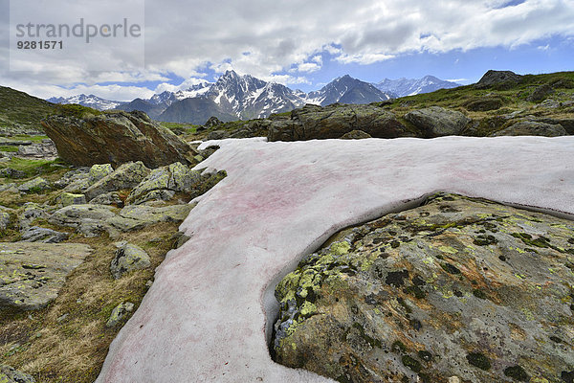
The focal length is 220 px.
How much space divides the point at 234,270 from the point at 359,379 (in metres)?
5.37

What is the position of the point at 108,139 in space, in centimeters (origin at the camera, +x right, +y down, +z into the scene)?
(-2493, -728, 3025)

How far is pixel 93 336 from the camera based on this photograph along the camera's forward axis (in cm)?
778

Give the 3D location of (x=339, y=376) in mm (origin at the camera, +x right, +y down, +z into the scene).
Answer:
(1132, 4018, 4699)

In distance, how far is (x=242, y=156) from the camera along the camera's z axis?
24188mm

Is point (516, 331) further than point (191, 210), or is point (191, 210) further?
point (191, 210)

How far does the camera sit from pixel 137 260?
11211 mm

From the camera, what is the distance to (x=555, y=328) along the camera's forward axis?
160 inches

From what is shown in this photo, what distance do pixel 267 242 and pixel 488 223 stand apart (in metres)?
7.62

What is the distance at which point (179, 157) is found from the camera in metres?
34.8

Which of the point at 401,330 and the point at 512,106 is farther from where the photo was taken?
the point at 512,106

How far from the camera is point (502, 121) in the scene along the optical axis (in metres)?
25.5

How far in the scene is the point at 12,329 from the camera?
785 cm

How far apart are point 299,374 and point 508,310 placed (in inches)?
183

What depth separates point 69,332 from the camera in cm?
790

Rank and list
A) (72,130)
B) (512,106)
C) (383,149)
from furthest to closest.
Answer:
(512,106) → (72,130) → (383,149)

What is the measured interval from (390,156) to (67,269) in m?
19.0

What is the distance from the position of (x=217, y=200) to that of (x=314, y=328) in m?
12.2

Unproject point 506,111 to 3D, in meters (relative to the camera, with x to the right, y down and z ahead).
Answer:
(43.86, -15.96, 43.25)

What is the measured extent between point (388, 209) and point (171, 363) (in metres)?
9.30

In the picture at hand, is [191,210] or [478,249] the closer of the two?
[478,249]

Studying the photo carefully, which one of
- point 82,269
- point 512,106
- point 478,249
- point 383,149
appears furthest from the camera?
point 512,106

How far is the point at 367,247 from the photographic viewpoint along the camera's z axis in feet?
23.3
